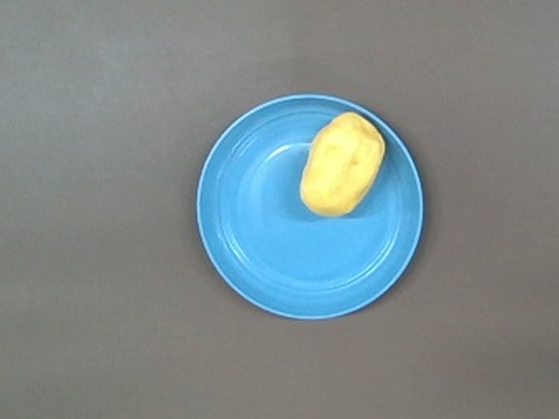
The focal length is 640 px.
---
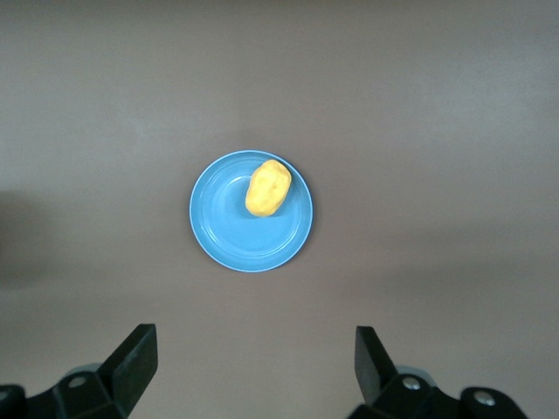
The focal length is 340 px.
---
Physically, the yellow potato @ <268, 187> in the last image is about nine centimetres in length.
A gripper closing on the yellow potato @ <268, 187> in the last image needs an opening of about six centimetres.
